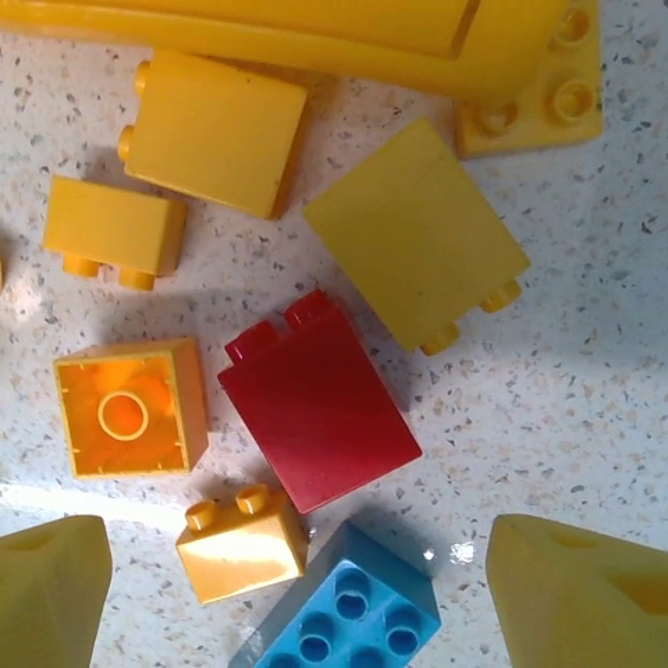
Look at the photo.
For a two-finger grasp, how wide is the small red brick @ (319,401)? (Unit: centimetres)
3.1cm.

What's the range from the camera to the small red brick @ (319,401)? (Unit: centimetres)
12.1cm.

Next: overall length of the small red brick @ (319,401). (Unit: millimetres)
47mm.

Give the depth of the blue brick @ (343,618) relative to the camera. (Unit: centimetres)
13.8cm.

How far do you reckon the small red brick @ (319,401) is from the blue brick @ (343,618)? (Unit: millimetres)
60mm.

